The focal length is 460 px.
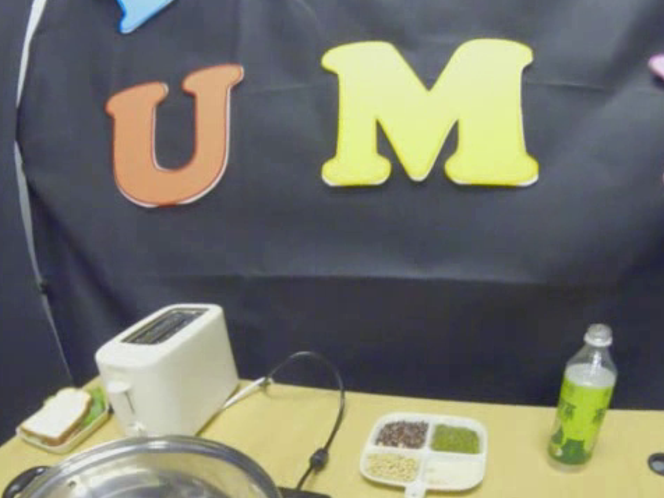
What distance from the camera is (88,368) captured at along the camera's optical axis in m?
0.95

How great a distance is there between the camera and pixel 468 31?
66.9 cm

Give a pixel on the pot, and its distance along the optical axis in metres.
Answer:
[105,495], 0.325 metres

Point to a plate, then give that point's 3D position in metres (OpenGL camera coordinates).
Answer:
[42, 437], at (-0.440, -0.276, -0.501)

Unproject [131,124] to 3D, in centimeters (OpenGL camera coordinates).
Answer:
(-40.8, 30.6, -82.2)

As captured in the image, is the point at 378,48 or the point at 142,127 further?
the point at 142,127

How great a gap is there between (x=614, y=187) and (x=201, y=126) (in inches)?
28.27

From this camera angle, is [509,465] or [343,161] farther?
[343,161]

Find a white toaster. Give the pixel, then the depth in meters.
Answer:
(169, 366), 0.536 meters

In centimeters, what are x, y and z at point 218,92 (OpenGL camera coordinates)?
(-21.1, 33.3, -76.2)

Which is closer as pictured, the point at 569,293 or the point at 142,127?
the point at 569,293

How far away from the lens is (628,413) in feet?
1.77

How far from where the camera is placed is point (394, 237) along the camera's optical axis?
0.74 m

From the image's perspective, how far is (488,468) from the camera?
0.47m

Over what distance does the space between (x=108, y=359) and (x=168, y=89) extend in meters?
0.58

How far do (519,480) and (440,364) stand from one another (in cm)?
32.1

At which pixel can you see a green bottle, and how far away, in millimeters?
(582, 401), 419 millimeters

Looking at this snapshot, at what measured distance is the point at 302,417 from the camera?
617 mm

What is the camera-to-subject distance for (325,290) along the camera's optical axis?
0.77 metres

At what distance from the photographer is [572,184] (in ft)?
2.10

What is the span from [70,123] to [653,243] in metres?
1.19
